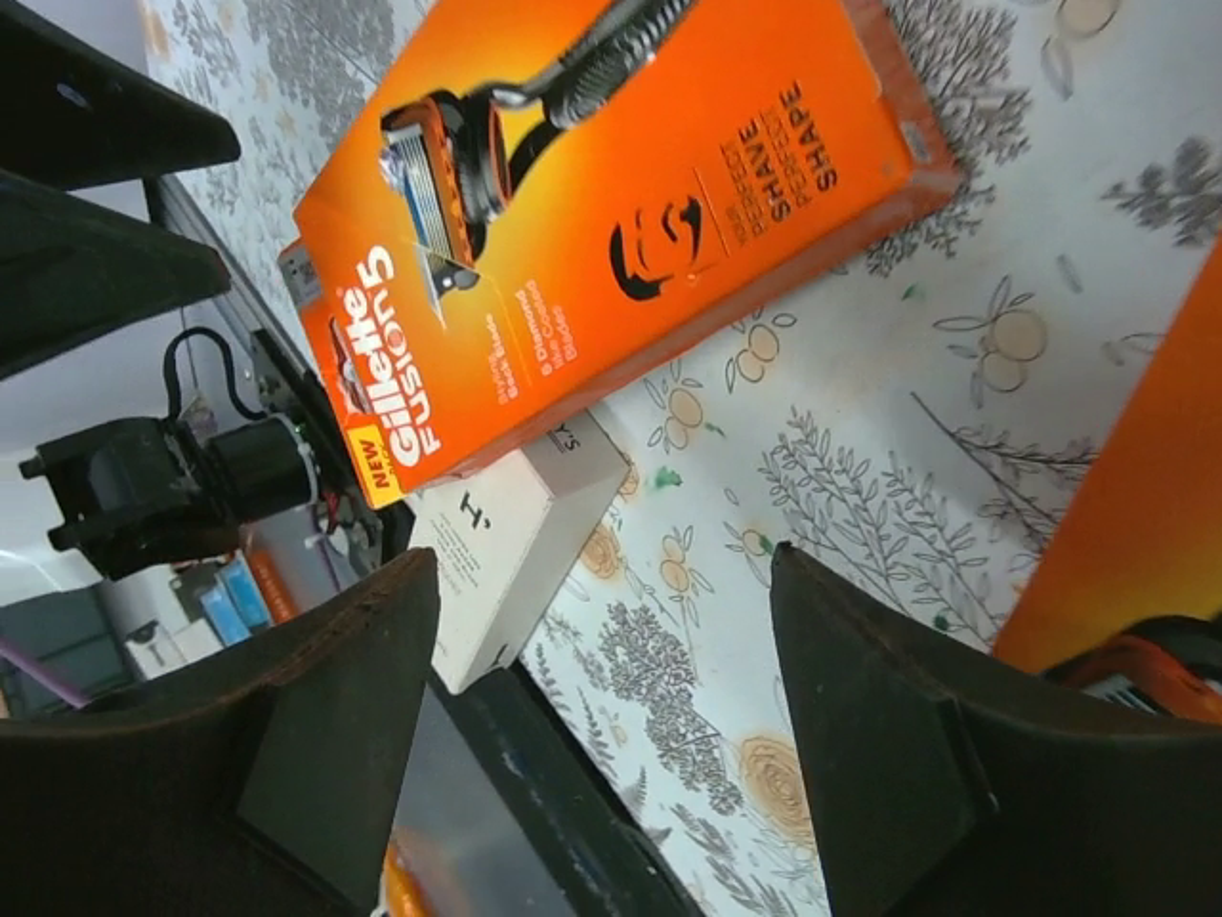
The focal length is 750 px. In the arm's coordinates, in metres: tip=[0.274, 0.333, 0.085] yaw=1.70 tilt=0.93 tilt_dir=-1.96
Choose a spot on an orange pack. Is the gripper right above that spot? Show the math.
Orange pack: at (569, 186)
Going straight down, the gripper lands at: (811, 465)
Gap right in the picture: about -0.042 m
Gap up in the picture: about 0.065 m
Picture right, in the arm's axes = (cos(yaw), sin(yaw)) = (cos(1.70), sin(1.70)) = (-0.129, 0.992)
Picture up, in the arm's axes = (-sin(yaw), cos(yaw)) = (-0.992, -0.129)
Move = gap right * picture right + gap up * picture up = -0.042 * (-0.129, 0.992) + 0.065 * (-0.992, -0.129) = (-0.059, -0.050) m
Goal = tip + move = (0.274, 0.333) + (-0.059, -0.050) = (0.215, 0.283) m
Distance to move = sqrt((-0.059)^2 + (-0.050)^2) = 0.077 m
Lined up (within 0.02 m)? 0.077 >= 0.02, so no
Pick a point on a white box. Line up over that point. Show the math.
White box: at (506, 530)
Going straight down, the gripper lands at: (811, 465)
Gap right in the picture: about -0.091 m
Gap up in the picture: about -0.048 m
Picture right, in the arm's axes = (cos(yaw), sin(yaw)) = (cos(1.70), sin(1.70)) = (-0.129, 0.992)
Picture up, in the arm's axes = (-sin(yaw), cos(yaw)) = (-0.992, -0.129)
Move = gap right * picture right + gap up * picture up = -0.091 * (-0.129, 0.992) + (-0.048) * (-0.992, -0.129) = (0.059, -0.084) m
Goal = tip + move = (0.274, 0.333) + (0.059, -0.084) = (0.333, 0.249) m
Distance to move = sqrt(0.059^2 + (-0.084)^2) = 0.103 m
Lined up before the move (within 0.02 m)? 0.103 >= 0.02, so no
